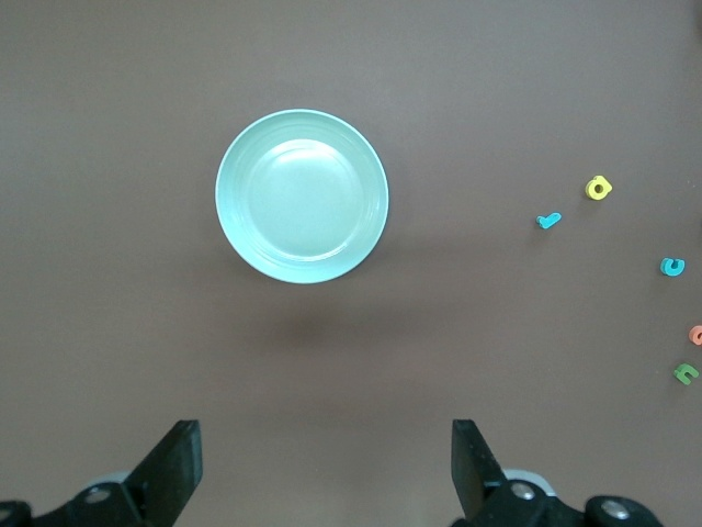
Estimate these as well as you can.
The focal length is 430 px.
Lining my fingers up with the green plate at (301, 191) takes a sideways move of 53 mm to the left.
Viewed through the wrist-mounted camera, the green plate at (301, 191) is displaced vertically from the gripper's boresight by 122 mm up.
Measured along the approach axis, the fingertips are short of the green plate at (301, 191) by 349 mm.
